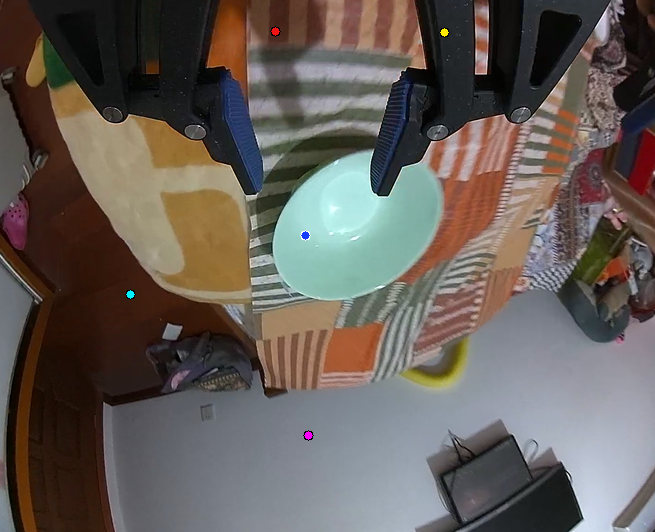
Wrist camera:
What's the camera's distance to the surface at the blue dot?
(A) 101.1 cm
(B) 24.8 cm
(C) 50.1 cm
B
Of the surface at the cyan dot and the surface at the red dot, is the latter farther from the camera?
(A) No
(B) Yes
A
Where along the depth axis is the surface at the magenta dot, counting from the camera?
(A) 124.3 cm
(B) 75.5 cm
A
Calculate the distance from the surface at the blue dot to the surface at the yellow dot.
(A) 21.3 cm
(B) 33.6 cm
A
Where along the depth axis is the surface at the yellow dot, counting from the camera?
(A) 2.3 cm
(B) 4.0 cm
B
